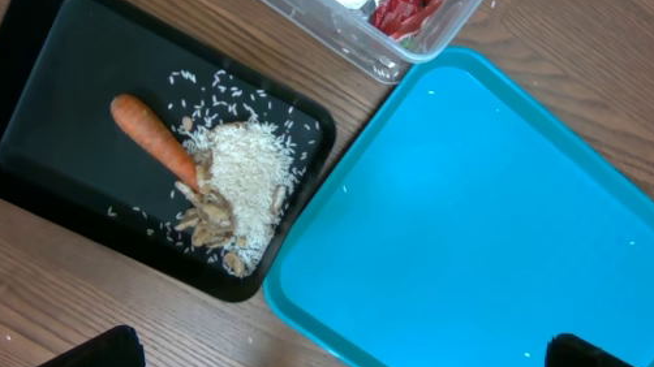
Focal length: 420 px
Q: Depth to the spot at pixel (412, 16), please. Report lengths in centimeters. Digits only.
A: 35.2
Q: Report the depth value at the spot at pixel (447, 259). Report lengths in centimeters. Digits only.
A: 40.4
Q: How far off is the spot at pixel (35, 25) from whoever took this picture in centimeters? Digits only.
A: 36.4
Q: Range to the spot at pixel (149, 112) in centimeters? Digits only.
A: 36.0
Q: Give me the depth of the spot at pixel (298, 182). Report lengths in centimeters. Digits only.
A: 39.1
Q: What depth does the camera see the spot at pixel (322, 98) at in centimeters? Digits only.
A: 38.8
